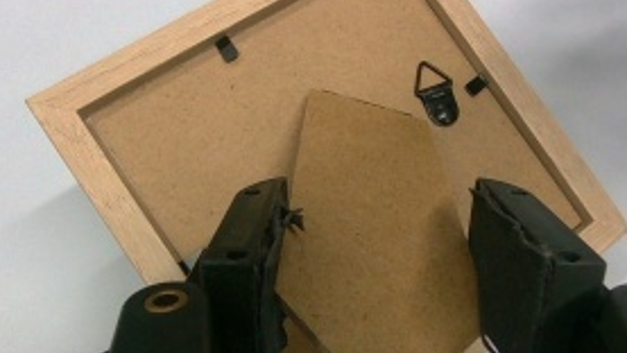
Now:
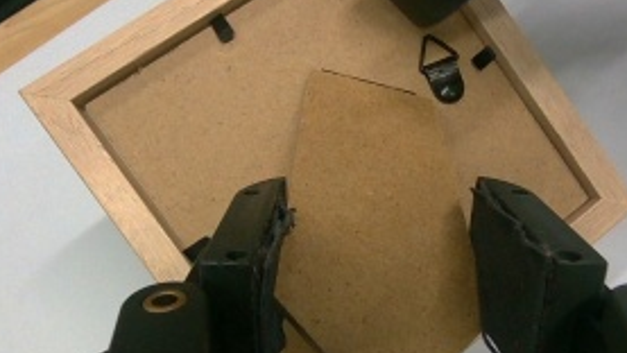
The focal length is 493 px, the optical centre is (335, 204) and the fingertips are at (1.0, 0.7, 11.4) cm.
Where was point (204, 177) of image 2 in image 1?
[204, 190]
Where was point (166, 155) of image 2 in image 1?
[167, 166]
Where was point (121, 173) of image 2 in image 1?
[121, 182]
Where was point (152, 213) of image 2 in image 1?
[151, 224]
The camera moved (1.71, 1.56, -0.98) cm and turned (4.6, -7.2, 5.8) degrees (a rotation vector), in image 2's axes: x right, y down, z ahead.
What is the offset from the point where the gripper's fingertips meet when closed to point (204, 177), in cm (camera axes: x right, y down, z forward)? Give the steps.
Same point in image 1: (204, 190)
Lens distortion: small
Corrected for the turn = (204, 190) rotated by (-4.6, 7.2, -5.8) degrees = (270, 239)
Shift in x = 270 − 204 = 66 px
Pixels from centre = 270 − 335 = -65 px
Depth = (focal length × move right − pixels from centre × move ahead) / shift = (493 × 1.71 − (-65) × (-0.98)) / 66 = (843.03 − 63.7) / 66 = 779.33 / 66 = 11.8 cm
Right of the camera = (x − centre x) × depth / focal length = (204 − 335) × 11.8 / 493 = -3.1 cm
Down from the camera = (y − centre y) × depth / focal length = (177 − 204) × 11.8 / 493 = -0.6 cm
Offset = (right, down, depth) − fingertips = (-3.1, -0.6, 11.8) − (1.0, 0.7, 11.4) = (-4.1, -1.3, 0.4) cm
Between the fingers? maybe
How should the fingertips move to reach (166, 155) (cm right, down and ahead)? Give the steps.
Same point in image 1: (167, 166)
Lens distortion: small
Corrected for the turn = (167, 166) rotated by (-4.6, 7.2, -5.8) degrees = (233, 220)
Shift in x = 233 − 166 = 67 px
Pixels from centre = 233 − 335 = -102 px
Depth = (focal length × move right − pixels from centre × move ahead) / shift = (493 × 1.71 − (-102) × (-0.98)) / 67 = (843.03 − 99.96) / 67 = 743.07 / 67 = 11.1 cm
Right of the camera = (x − centre x) × depth / focal length = (166 − 335) × 11.1 / 493 = -3.8 cm
Down from the camera = (y − centre y) × depth / focal length = (155 − 204) × 11.1 / 493 = -1.1 cm
Offset = (right, down, depth) − fingertips = (-3.8, -1.1, 11.1) − (1.0, 0.7, 11.4) = (-4.8, -1.8, -0.3) cm
Between the fingers? no
